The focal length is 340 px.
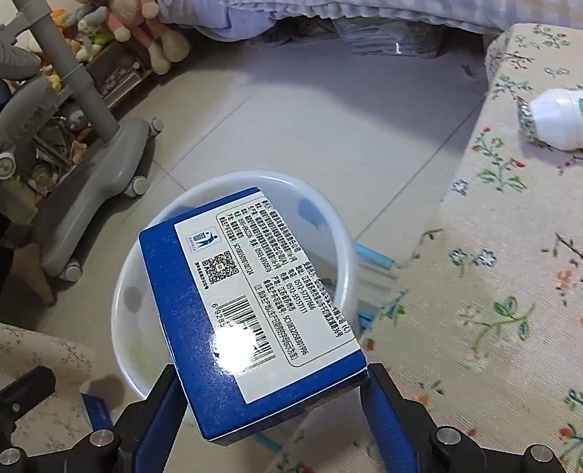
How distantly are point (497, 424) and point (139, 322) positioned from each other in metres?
0.255

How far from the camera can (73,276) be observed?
83.1 centimetres

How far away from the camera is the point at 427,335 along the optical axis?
0.140 metres

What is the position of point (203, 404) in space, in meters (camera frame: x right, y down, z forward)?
(-0.026, 0.049, 0.089)

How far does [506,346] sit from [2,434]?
0.225 metres

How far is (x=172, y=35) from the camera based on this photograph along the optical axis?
3.898ft

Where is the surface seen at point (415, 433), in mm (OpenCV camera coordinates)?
(33, 49, 72)

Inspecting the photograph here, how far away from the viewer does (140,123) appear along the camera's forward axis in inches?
38.69

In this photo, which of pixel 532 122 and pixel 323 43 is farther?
pixel 323 43

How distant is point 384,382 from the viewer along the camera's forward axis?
96 mm

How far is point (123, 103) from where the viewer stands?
1.389 metres

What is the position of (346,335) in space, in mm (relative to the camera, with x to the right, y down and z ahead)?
(18, 31, 103)

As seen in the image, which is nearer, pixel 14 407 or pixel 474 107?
pixel 14 407

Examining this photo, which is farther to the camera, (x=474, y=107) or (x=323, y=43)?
(x=323, y=43)

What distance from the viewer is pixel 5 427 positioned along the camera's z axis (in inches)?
3.68

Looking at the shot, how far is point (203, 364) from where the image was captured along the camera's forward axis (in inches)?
3.79

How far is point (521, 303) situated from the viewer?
12.6 cm

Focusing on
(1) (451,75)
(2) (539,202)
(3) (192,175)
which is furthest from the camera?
(3) (192,175)

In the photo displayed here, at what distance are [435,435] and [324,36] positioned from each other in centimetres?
116.4

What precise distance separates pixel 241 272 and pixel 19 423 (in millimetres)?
518

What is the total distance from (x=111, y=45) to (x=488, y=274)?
158.4 cm

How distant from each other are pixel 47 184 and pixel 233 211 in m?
1.552

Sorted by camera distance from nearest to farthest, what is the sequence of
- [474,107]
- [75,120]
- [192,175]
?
1. [474,107]
2. [192,175]
3. [75,120]
